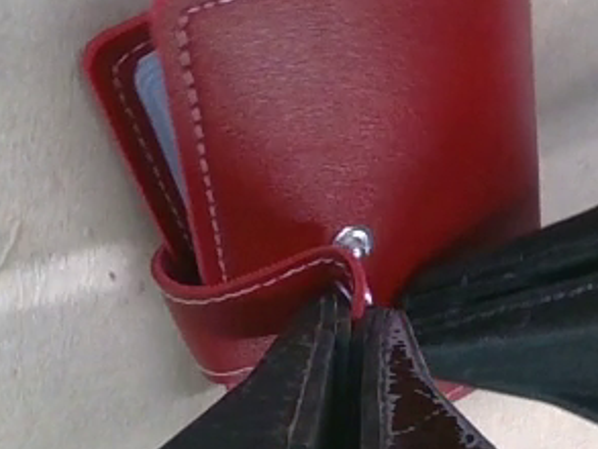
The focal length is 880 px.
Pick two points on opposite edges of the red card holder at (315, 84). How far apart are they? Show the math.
True size ≈ 7.1 cm
Edge pixels: (146, 202), (532, 69)
Size in the image = √((532 − 146)² + (202 − 69)²) = 408 px
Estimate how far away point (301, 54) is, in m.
0.13
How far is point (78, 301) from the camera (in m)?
0.16
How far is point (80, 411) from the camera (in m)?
0.17
